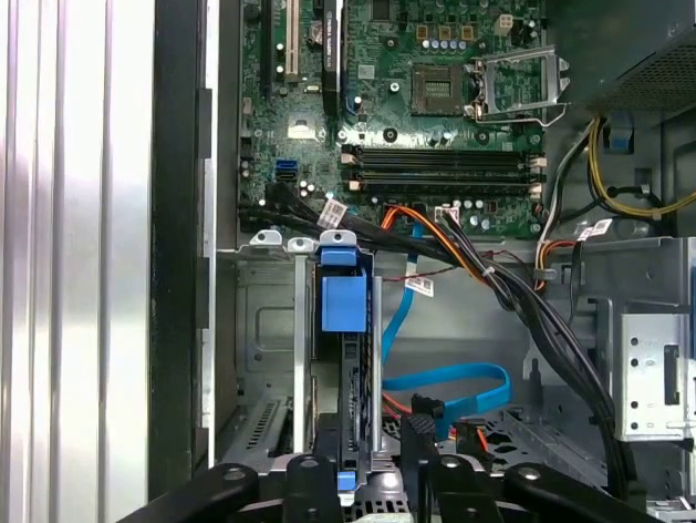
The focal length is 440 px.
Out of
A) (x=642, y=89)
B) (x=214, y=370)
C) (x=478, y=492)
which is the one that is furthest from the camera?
(x=642, y=89)

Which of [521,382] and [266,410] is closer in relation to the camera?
[266,410]

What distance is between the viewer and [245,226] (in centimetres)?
34.3

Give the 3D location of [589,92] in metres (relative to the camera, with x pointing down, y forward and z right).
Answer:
(-0.118, 0.307, 0.169)

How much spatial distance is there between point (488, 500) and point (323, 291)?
0.125 meters

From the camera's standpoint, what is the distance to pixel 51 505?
0.352 metres

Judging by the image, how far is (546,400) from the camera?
349mm

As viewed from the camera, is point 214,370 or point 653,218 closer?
point 214,370

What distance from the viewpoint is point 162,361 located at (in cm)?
18.7

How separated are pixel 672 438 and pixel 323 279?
18.2 cm

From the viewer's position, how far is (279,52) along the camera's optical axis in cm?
34.7

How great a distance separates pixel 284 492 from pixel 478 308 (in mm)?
299

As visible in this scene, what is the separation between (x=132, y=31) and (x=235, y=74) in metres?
0.112

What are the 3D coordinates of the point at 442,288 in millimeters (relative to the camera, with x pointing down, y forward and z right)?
(23, 369, 79)

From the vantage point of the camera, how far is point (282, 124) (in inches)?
13.76

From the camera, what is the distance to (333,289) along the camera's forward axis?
0.680ft

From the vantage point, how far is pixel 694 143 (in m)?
0.340
